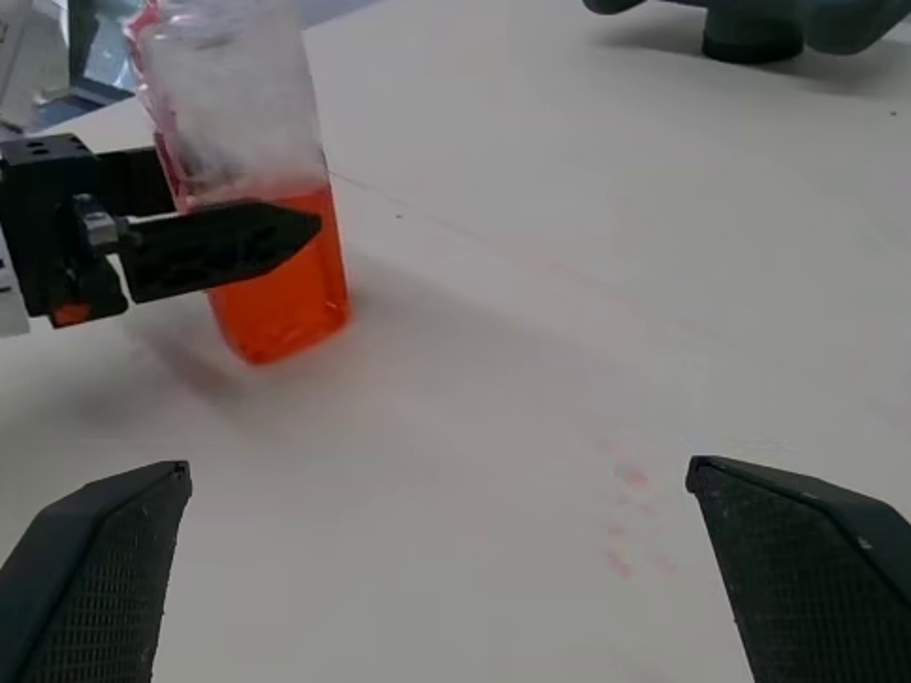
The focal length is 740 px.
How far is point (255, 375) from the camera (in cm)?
30.5
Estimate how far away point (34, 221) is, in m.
0.255
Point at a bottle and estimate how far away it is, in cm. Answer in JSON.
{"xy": [215, 42], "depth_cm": 24.7}
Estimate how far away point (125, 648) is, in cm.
7.7
